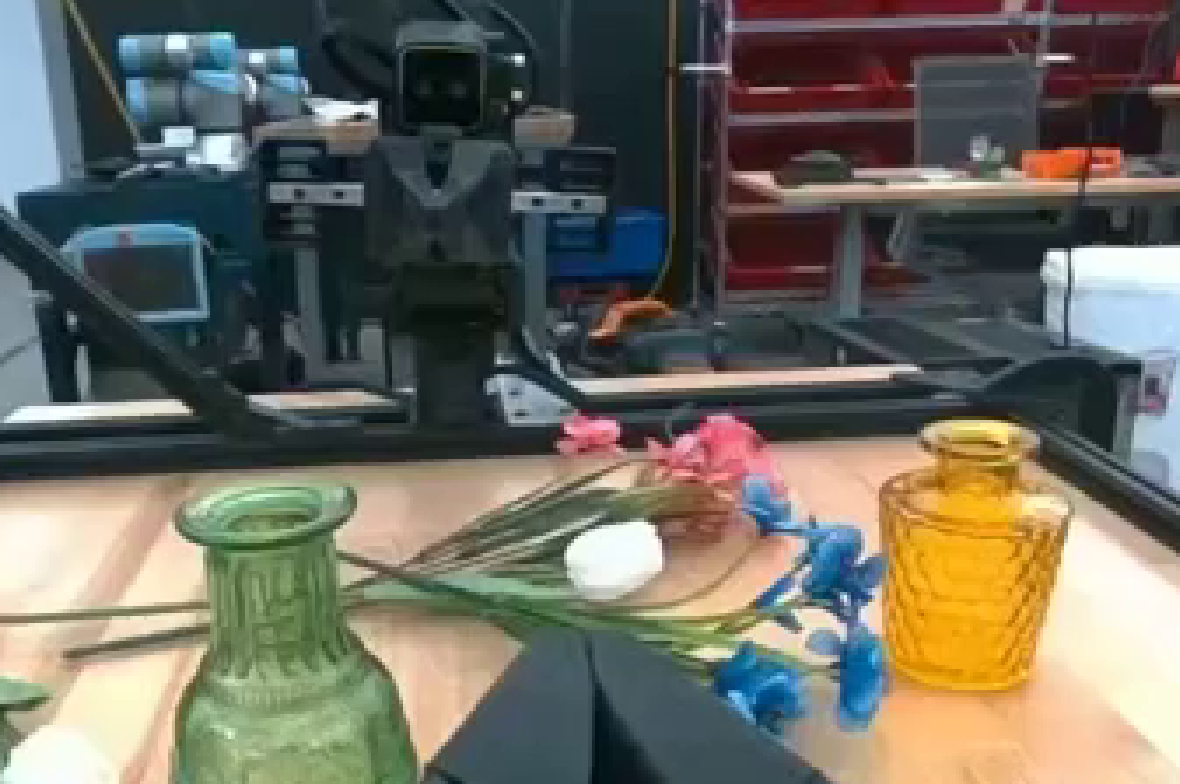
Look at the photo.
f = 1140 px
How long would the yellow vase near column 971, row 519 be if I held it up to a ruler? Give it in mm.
Approximately 106 millimeters
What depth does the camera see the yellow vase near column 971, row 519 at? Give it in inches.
Approximately 17.0 inches
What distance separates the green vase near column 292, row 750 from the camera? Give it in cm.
Approximately 31.0 centimeters
